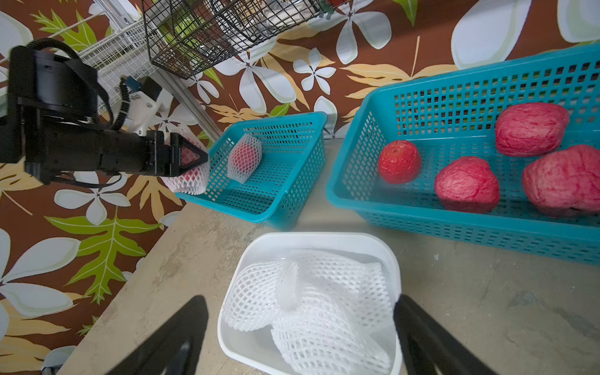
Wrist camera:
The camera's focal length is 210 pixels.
Input: So how far away from us is the spot at pixel x=406, y=133 in this picture?
(a) 74 cm
(b) 43 cm
(c) 129 cm
Output: (b)
Input: Is it the case that the spot at pixel x=233, y=265 is closer to the camera than the spot at pixel x=283, y=163?
(a) Yes
(b) No
Output: (a)
Input: Is the spot at pixel x=159, y=66 less than 53 cm away from where the picture was taken?
(a) Yes
(b) No
Output: (a)
